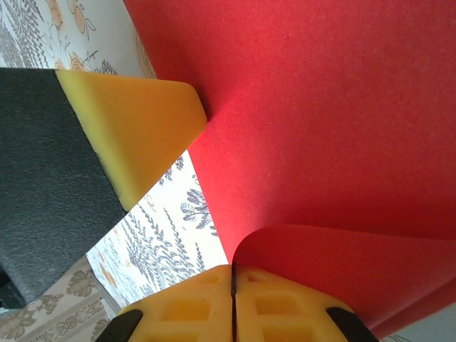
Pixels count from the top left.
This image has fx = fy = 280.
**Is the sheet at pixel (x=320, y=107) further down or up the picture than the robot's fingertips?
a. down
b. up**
b

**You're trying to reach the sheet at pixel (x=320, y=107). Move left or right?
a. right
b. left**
a

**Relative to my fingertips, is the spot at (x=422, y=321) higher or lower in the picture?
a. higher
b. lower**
b

